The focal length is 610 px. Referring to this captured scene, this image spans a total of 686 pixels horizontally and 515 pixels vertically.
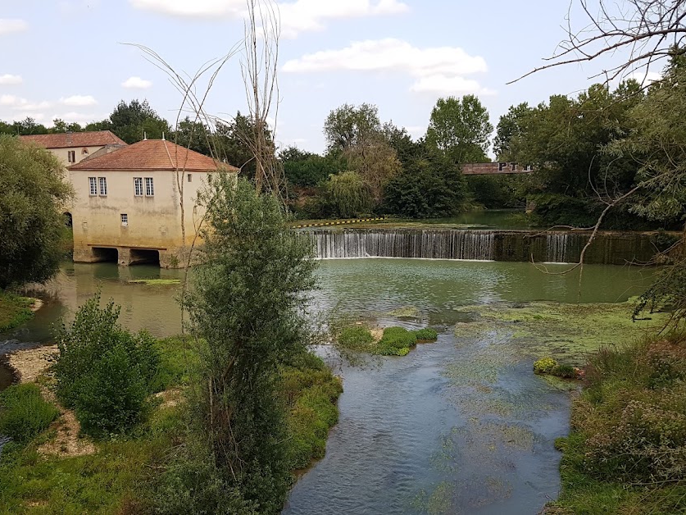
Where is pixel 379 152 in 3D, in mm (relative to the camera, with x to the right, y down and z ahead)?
(2932, -8361, 49285)

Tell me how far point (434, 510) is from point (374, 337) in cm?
801

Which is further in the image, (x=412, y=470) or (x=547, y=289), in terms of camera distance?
(x=547, y=289)

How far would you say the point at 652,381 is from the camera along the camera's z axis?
34.8 ft

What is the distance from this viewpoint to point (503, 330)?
17.1 meters

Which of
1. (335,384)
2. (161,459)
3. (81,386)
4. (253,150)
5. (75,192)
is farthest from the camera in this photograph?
(75,192)

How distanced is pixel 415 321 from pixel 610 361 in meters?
6.66

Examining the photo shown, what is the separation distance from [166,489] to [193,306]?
2123mm

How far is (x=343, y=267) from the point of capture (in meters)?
28.0

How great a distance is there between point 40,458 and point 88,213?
23.6 meters

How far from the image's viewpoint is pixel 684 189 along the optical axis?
647 cm

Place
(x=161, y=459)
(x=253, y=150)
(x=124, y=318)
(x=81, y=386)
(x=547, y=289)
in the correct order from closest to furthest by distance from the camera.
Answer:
(x=253, y=150) < (x=161, y=459) < (x=81, y=386) < (x=124, y=318) < (x=547, y=289)

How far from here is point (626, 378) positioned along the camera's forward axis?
446 inches

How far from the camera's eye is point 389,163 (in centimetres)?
4884

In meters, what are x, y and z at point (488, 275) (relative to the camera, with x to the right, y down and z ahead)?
(6.08, 0.77, 25.90)

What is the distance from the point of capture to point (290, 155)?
5662 cm

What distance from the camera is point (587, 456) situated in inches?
356

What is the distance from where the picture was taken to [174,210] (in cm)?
2882

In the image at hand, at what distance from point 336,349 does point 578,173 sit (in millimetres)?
25185

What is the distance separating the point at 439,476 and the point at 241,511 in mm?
3643

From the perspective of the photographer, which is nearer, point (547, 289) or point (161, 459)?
point (161, 459)

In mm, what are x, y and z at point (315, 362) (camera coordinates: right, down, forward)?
(-610, 2339, 13753)

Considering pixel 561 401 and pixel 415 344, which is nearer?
pixel 561 401
